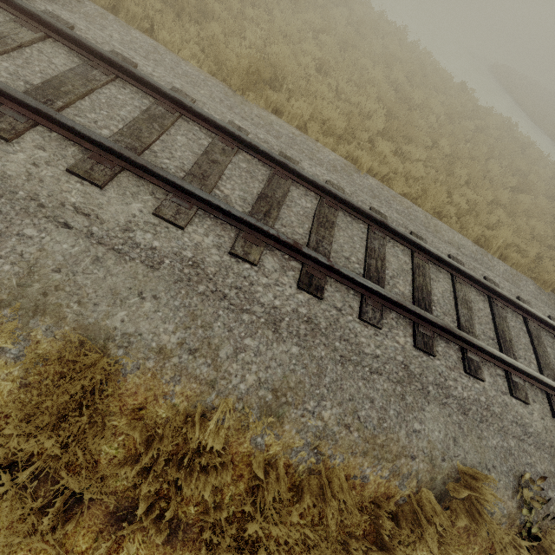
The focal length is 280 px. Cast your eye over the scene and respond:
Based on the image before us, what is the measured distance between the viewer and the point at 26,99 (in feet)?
10.0

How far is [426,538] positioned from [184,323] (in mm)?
3551

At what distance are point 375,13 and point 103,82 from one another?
17743 millimetres

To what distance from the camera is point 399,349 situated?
12.9 feet

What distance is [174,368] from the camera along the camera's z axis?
9.20ft

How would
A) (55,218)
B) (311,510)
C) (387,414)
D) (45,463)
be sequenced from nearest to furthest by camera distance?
(45,463), (55,218), (311,510), (387,414)

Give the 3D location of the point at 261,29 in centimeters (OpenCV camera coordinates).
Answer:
(-48, -742, 829)

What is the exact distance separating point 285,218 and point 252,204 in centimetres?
54

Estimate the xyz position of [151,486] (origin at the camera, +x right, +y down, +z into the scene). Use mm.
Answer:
(-1102, 1822, 2424)

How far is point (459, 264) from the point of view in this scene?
5633mm

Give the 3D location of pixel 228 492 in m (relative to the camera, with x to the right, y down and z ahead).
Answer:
(-0.51, 2.24, 2.89)

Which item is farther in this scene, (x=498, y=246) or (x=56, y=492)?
(x=498, y=246)

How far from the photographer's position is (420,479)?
11.2ft

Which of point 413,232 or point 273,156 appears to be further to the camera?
point 413,232

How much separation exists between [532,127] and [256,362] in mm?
31645

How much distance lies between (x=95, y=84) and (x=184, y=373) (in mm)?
4076

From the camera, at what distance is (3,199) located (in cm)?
283

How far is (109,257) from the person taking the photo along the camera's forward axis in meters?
3.01

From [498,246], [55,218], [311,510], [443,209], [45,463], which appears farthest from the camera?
[443,209]

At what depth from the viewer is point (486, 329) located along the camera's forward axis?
5020 millimetres

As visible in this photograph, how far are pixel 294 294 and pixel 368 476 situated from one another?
2.32 meters

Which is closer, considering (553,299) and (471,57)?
(553,299)

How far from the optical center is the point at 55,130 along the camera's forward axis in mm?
3203
